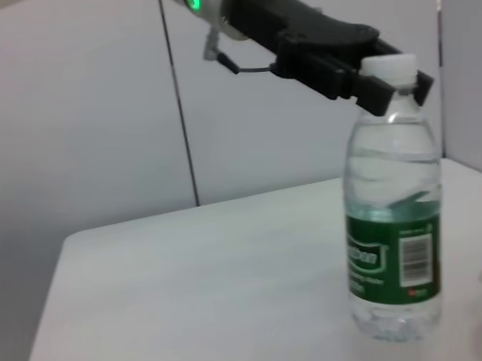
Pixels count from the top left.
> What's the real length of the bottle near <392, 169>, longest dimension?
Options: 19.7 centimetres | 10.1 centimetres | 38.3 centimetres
19.7 centimetres
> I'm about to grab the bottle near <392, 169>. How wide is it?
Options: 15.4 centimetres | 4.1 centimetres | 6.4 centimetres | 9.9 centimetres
6.4 centimetres
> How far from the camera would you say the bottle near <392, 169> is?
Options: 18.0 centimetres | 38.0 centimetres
38.0 centimetres
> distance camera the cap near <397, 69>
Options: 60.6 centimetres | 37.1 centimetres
37.1 centimetres
